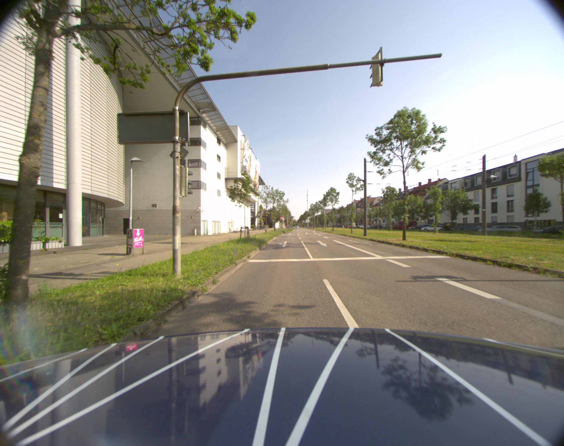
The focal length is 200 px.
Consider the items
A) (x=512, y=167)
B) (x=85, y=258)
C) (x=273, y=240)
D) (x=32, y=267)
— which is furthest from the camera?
(x=512, y=167)

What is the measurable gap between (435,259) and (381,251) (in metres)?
3.18

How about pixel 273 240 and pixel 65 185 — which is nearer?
pixel 65 185

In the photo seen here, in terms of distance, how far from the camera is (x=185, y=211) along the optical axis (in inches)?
1083

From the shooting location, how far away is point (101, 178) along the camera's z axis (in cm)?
1589

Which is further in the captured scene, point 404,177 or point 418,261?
point 404,177

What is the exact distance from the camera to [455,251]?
972 centimetres

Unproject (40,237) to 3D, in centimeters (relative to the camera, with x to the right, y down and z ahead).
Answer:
(-1166, 71, 987)

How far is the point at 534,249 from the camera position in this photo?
10.3 metres

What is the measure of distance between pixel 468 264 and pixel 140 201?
1320 inches

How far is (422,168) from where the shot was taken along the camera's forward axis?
50.2ft

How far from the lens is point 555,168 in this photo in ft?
48.2

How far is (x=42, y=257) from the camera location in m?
9.42

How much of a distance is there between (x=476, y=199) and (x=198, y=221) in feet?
186

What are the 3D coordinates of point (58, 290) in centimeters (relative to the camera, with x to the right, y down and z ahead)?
(-468, 141, 426)

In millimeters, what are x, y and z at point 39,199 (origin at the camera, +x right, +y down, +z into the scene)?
(-15678, -1513, 13283)

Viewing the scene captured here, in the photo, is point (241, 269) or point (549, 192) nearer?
point (241, 269)

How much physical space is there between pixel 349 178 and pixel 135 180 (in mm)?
28808

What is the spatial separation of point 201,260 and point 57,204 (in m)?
13.6

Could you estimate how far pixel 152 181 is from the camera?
27.8 meters

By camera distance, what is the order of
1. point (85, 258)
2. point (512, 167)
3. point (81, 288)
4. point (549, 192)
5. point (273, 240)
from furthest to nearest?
point (512, 167) → point (549, 192) → point (273, 240) → point (85, 258) → point (81, 288)

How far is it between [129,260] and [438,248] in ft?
50.0

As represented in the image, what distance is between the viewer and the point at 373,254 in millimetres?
10482
